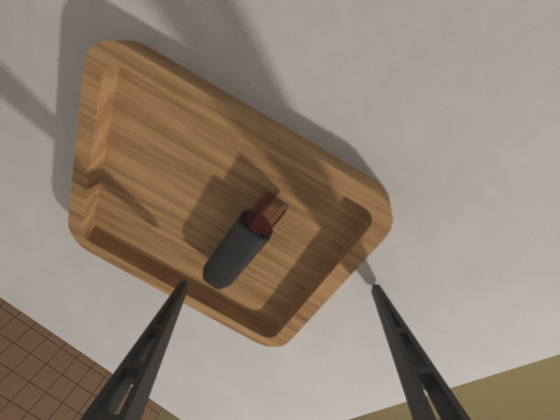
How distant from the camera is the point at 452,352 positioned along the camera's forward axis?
0.152 m

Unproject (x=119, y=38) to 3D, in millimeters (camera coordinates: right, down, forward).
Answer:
(-60, -65, 114)

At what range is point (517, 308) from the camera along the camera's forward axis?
131 mm

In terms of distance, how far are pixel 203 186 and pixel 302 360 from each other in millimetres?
122

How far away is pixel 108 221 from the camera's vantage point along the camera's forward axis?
0.158 metres

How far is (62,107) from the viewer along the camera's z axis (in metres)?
0.134

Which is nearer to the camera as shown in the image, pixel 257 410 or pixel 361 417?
pixel 257 410

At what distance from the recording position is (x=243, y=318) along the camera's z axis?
0.164 m

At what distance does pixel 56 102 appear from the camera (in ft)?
0.440

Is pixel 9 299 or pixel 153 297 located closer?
pixel 153 297

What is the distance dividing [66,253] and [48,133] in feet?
0.253

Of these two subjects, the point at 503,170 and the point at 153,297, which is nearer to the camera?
the point at 503,170

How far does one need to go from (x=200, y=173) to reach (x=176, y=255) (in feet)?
0.171

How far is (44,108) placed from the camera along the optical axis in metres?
0.137

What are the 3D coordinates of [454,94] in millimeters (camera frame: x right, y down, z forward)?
(57, -37, 98)

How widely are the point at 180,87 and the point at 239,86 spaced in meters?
0.021

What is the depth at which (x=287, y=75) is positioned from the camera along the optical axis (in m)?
0.107
